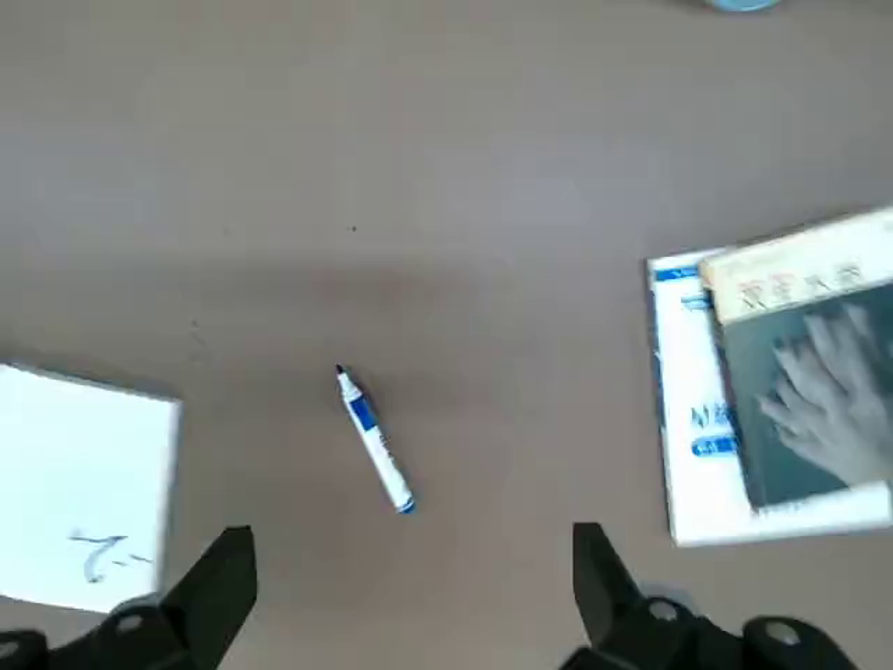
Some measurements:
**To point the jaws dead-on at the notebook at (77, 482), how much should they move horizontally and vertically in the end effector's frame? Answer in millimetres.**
left by 312 millimetres and down by 105 millimetres

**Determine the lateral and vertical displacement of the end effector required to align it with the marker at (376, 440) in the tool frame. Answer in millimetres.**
left by 51 millimetres and down by 62 millimetres

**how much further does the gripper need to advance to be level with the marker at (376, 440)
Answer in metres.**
approx. 0.279 metres

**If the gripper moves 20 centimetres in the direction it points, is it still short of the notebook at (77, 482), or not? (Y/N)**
Y

